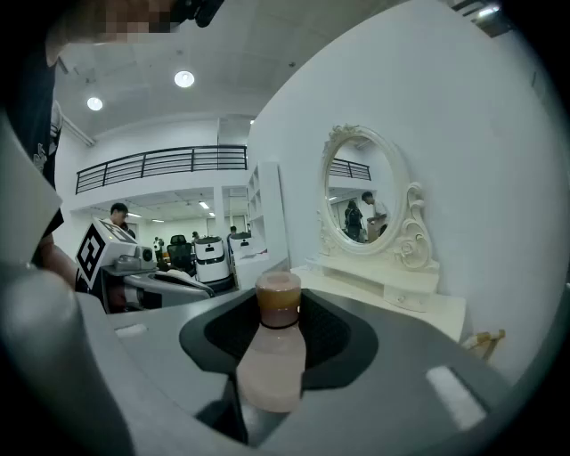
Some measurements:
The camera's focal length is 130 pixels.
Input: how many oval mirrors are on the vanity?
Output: there is one oval mirror.
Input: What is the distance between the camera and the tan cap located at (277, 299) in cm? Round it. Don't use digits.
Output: Eight centimetres
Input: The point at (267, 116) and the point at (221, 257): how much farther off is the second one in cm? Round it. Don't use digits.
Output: Fifty-nine centimetres
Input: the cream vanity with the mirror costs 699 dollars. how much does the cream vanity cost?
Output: the cream vanity costs 699 dollars.
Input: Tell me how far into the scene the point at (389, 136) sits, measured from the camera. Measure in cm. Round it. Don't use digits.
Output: Forty centimetres
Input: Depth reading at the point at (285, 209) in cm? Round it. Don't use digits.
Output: One hundred fifty-three centimetres
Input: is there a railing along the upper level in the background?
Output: yes, there's a dark railing up there.
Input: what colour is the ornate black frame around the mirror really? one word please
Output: cream
